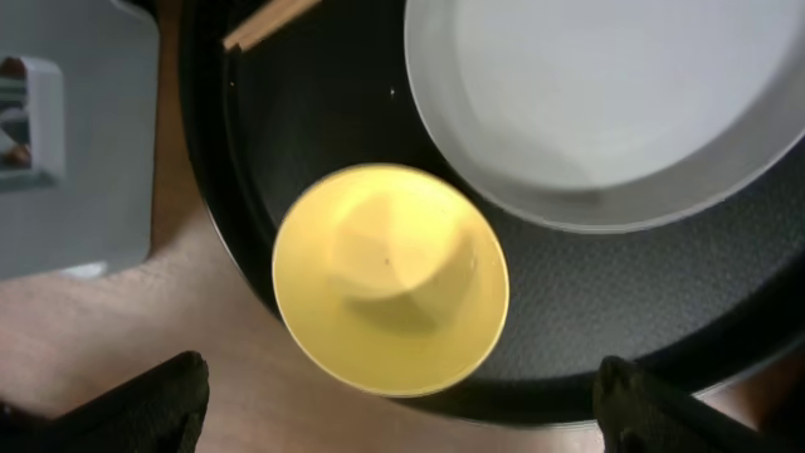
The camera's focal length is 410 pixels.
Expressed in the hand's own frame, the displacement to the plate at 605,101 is 10.5 centimetres to the right, 4.3 centimetres up and 14.4 centimetres forward.
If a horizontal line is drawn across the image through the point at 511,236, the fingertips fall below it.
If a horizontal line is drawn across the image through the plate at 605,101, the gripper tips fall below it.
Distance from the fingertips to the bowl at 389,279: 15.6 centimetres.
